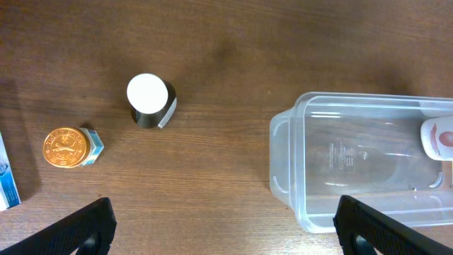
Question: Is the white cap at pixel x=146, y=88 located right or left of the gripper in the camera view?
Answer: Left

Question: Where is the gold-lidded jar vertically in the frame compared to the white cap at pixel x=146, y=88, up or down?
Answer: Down

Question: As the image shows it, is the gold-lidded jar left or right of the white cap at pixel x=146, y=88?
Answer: Left

